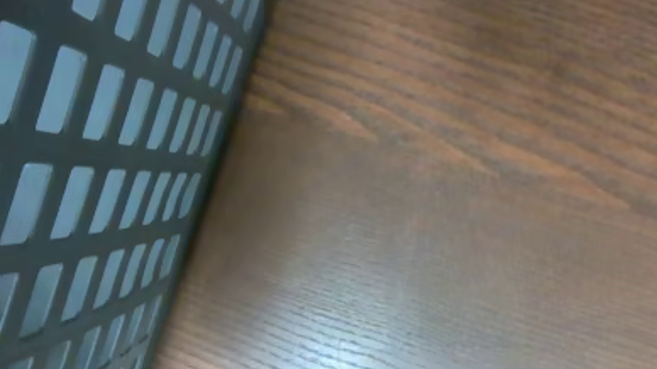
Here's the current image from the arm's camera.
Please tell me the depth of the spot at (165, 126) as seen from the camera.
approximately 25.6 centimetres
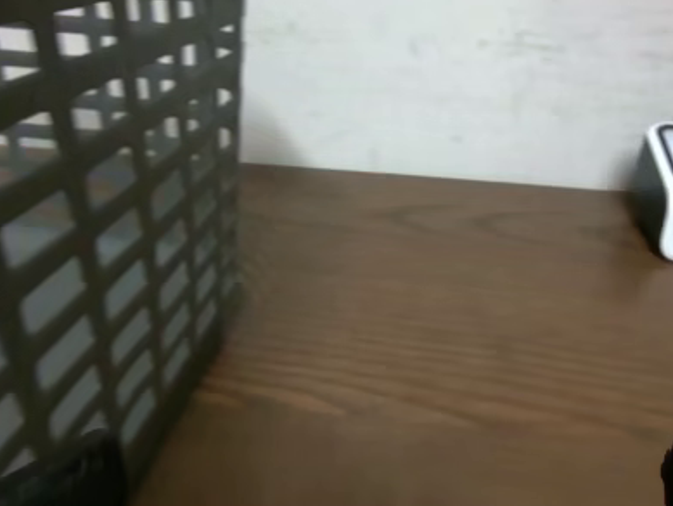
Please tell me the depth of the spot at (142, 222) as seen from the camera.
approximately 22.7 centimetres
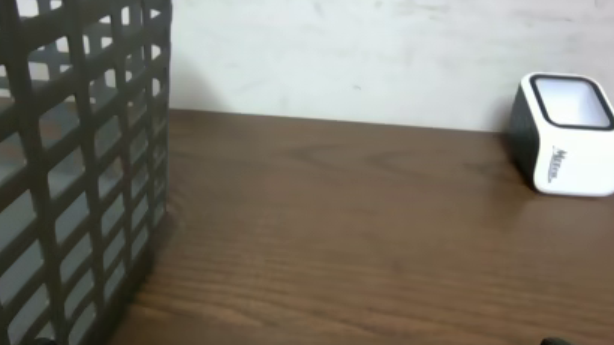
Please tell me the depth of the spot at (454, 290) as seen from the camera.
approximately 36.3 centimetres
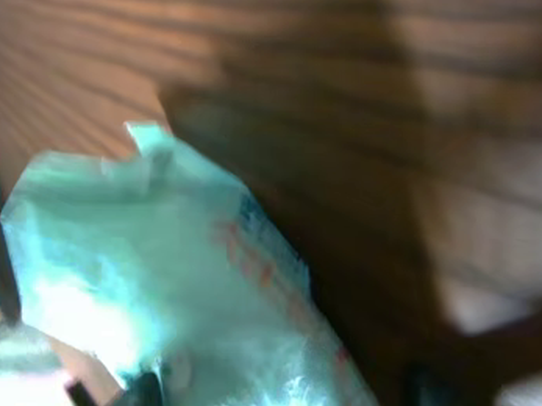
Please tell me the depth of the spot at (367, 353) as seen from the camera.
approximately 10.2 centimetres
